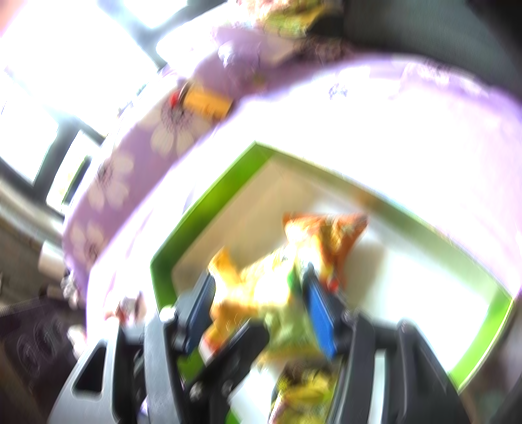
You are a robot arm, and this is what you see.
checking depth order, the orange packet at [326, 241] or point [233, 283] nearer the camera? the orange packet at [326, 241]
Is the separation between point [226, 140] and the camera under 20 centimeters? No.
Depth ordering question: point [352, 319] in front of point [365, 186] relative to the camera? Yes.
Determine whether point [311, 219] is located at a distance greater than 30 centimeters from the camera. No.
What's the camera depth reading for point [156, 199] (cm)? 43.6 centimeters from the camera.
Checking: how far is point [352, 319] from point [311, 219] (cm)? Approximately 10.9 centimeters.
